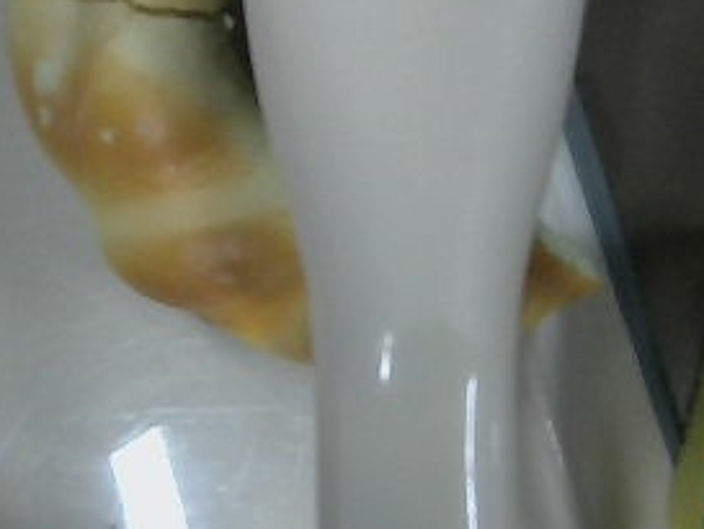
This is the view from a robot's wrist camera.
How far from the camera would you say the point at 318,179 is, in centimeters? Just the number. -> 12.9
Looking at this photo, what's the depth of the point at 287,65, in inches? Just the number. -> 5.1
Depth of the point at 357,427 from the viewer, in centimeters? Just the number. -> 13.0
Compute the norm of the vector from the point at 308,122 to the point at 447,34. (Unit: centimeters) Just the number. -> 1.7
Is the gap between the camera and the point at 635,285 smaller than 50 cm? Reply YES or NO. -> YES
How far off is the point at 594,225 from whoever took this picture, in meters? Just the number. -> 0.202
